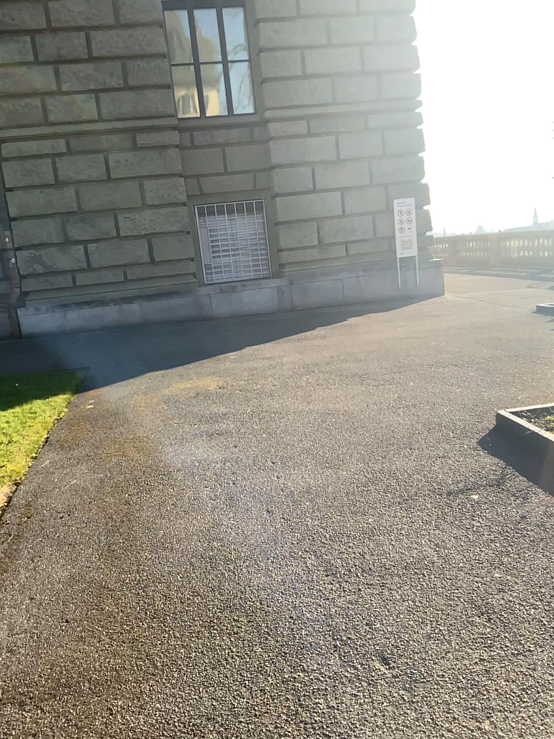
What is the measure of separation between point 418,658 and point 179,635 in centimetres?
88

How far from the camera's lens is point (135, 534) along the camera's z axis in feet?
10.1

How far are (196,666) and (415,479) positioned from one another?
1.72 metres

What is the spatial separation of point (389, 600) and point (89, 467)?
7.76 ft

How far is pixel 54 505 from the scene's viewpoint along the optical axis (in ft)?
11.5

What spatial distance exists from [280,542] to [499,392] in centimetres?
267

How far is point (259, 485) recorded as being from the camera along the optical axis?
139 inches

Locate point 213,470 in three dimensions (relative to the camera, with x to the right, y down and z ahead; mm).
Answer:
(-385, 675, 3785)

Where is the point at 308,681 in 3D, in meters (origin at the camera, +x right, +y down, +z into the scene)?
(0.11, 1.05, 2.02)

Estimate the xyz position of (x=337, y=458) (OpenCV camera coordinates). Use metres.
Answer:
(0.38, 0.61, 3.80)

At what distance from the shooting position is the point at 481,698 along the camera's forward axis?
1874 millimetres

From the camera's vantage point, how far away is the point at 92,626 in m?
2.39

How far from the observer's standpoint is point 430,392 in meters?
4.95

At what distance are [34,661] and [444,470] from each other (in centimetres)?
229

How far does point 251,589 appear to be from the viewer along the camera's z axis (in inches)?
100

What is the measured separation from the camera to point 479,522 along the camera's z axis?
2.89m

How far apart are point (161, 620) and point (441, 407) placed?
2.85 metres

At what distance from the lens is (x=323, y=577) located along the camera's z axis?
2574 millimetres
